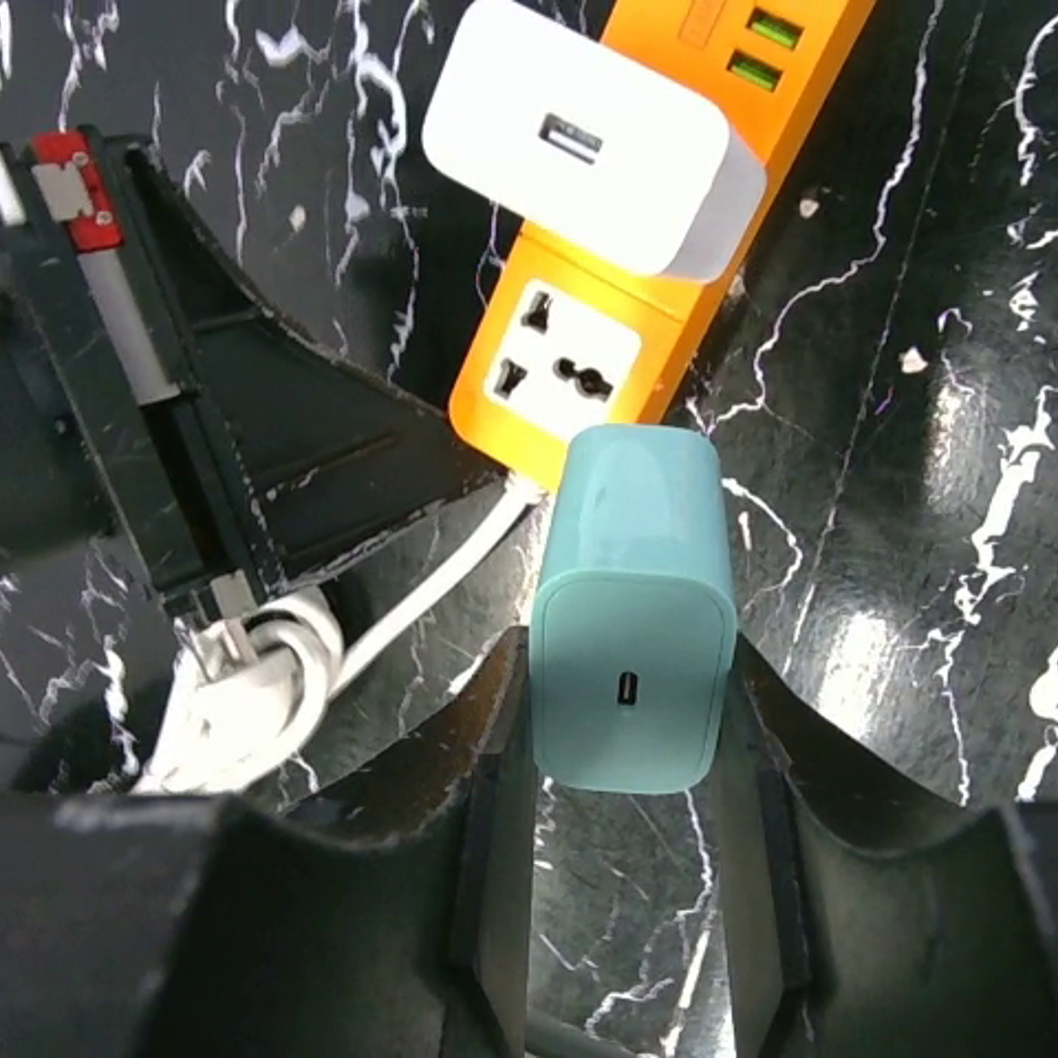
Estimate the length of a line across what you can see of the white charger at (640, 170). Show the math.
Real size ≈ 6.4 cm
Endpoints: (444, 72), (747, 224)
Apparent size = sqrt((747 - 444)^2 + (224 - 72)^2) = 339 px
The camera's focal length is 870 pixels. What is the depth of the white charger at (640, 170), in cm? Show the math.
Distance from the camera = focal length * real size / apparent size = 870 * 6.4 / 339 = 16.4 cm
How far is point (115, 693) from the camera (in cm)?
33.5
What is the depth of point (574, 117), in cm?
15.2
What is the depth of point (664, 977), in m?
0.298
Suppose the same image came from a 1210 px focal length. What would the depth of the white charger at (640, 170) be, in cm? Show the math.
Distance from the camera = focal length * real size / apparent size = 1210 * 6.4 / 339 = 22.8 cm
